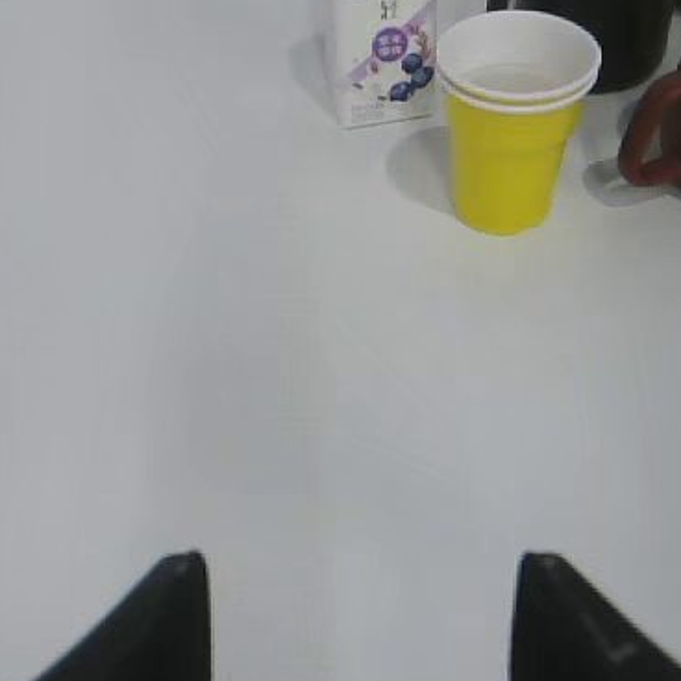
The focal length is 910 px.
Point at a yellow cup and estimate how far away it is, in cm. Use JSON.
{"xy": [509, 121], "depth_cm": 39.0}
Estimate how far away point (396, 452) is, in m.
0.358
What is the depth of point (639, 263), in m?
0.427
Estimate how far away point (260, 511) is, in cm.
34.3
